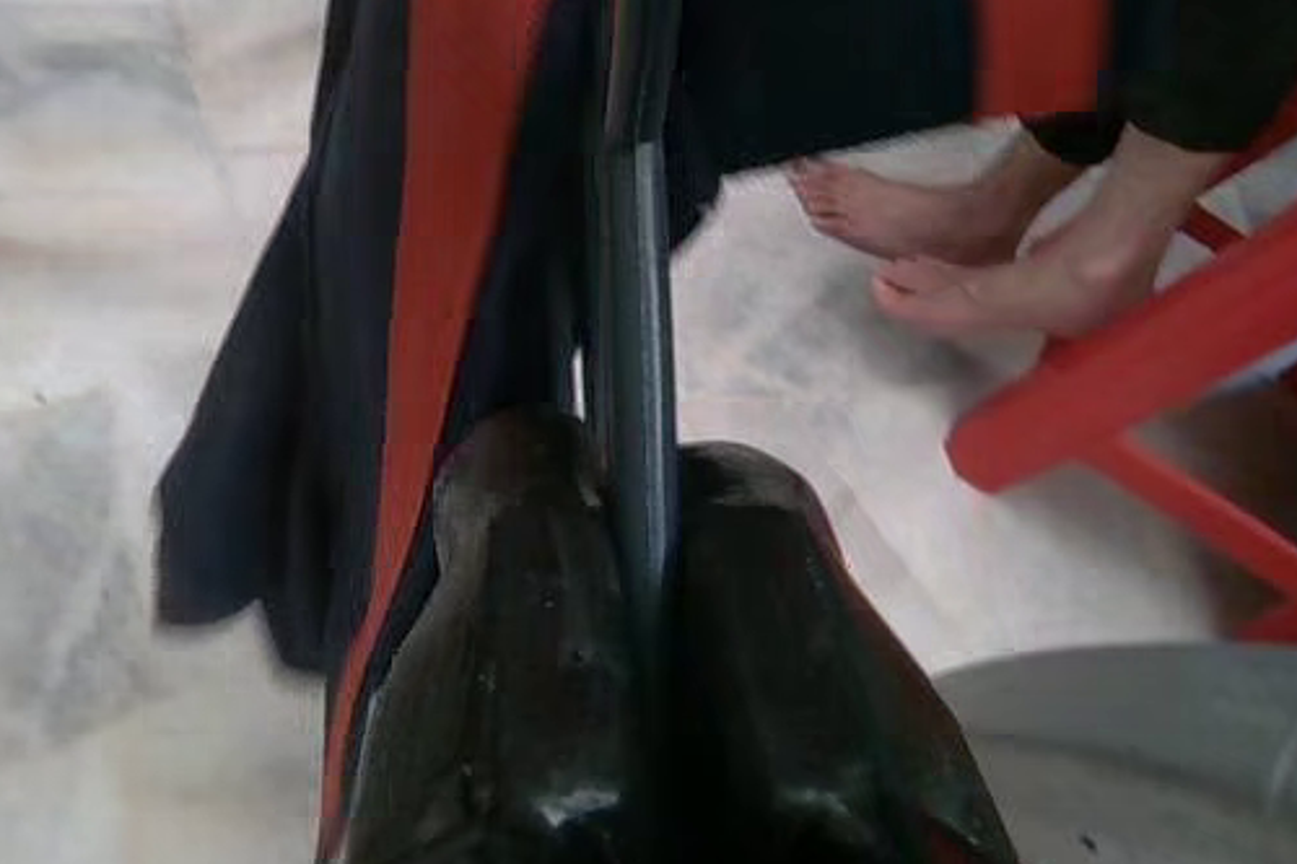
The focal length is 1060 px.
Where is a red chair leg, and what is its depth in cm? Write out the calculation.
Position in the image: (1067, 400)
Opposite edges: (1143, 307), (1197, 393)
Size in pixels = sqrt((1197 - 1143)^2 + (393 - 307)^2) = 102 px
True size: about 7.6 cm
Distance from the camera = focal length * true size / size in pixels = 1060 * 7.6 / 102 = 79.0 cm
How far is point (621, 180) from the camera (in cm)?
8.1
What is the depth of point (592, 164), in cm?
8.5
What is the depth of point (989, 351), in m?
1.04
